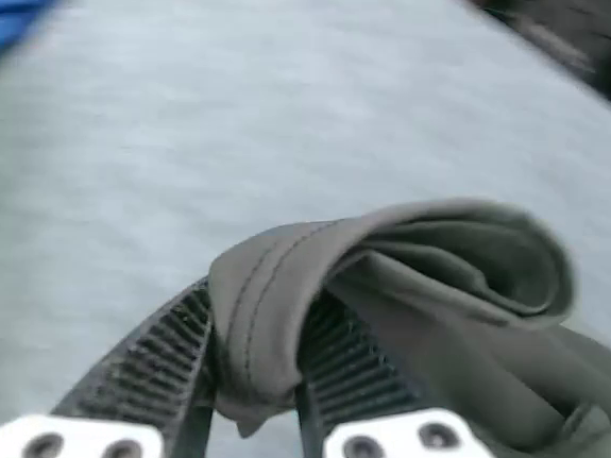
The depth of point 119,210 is 11 inches.
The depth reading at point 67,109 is 11 inches.
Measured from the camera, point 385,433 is 3 inches away.
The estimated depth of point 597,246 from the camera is 12 inches.
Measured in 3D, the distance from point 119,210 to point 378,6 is 8 inches.
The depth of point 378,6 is 13 inches.
